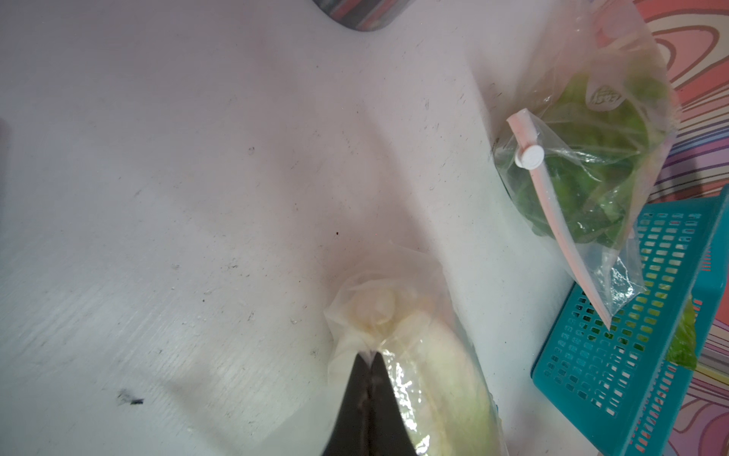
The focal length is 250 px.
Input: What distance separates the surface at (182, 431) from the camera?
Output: Estimated at 144 mm.
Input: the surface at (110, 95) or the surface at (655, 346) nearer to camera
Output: Should be the surface at (110, 95).
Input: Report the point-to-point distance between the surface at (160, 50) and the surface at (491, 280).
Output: roughly 301 mm
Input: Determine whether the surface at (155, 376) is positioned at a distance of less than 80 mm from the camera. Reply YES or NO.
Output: NO.
